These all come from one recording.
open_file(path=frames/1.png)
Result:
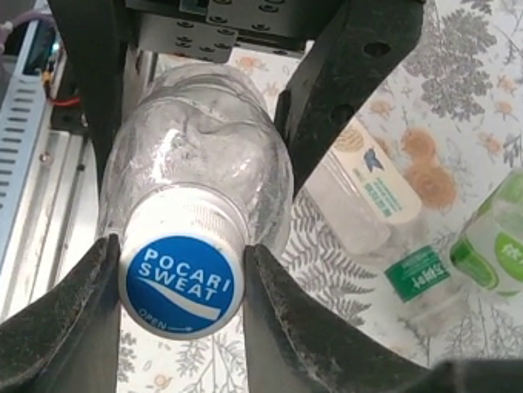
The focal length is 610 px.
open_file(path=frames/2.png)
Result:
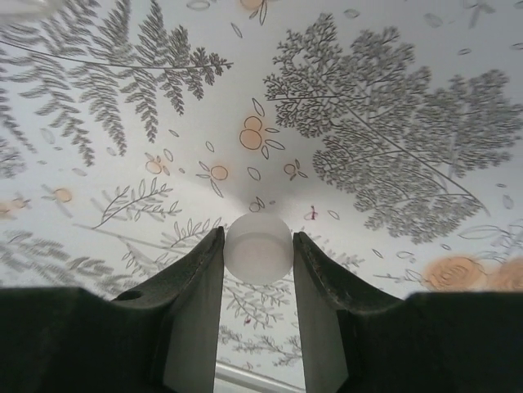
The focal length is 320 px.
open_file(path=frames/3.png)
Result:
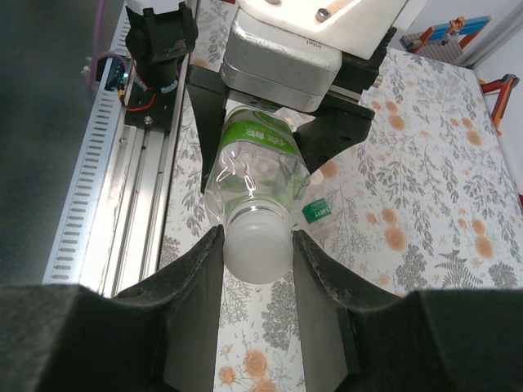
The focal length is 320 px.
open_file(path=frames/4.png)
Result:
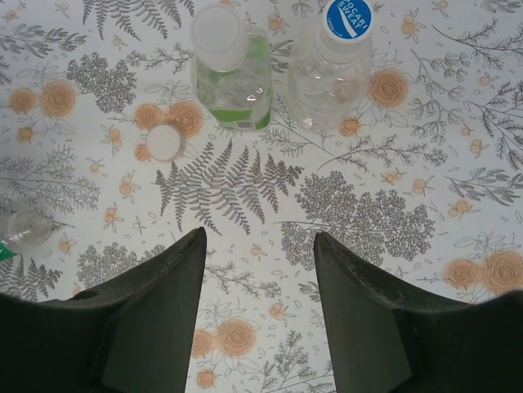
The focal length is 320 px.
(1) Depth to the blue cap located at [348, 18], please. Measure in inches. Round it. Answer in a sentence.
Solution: The blue cap located at [348, 18] sits 7 inches from the camera.
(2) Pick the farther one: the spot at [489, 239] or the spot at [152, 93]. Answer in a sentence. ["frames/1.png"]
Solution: Seen from the camera, of the spot at [489, 239] and the spot at [152, 93] the further one is the spot at [489, 239].
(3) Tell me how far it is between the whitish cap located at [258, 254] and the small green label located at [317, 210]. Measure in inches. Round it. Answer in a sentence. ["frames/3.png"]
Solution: The estimated distance from the small green label located at [317, 210] to the whitish cap located at [258, 254] is 14 inches.
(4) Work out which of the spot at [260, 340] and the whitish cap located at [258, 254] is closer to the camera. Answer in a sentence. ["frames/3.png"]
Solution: The spot at [260, 340] and the whitish cap located at [258, 254] differ in depth, and the closer of them is the whitish cap located at [258, 254].
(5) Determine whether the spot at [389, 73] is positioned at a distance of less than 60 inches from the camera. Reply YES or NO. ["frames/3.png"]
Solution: YES
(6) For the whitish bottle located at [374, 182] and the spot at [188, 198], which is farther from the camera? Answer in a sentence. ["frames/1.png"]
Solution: In terms of distance to the camera, between the whitish bottle located at [374, 182] and the spot at [188, 198] the larger belongs to the whitish bottle located at [374, 182].
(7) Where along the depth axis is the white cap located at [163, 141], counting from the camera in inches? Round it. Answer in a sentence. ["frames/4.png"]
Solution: The white cap located at [163, 141] sits 13 inches from the camera.
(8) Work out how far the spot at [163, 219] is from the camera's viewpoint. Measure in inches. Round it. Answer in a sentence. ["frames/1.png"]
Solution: The spot at [163, 219] is at a depth of 5 inches.
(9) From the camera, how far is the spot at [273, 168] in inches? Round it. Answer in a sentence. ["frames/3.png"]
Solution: The spot at [273, 168] has a depth from the camera of 7 inches.
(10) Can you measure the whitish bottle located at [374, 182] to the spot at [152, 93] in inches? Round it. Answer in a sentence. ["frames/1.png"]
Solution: In the real scene, the whitish bottle located at [374, 182] and the spot at [152, 93] are separated by 12 inches, point to point.
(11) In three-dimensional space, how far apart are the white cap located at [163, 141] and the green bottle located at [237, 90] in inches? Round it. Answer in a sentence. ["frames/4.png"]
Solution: In the real scene, the white cap located at [163, 141] and the green bottle located at [237, 90] are separated by 6 inches, point to point.
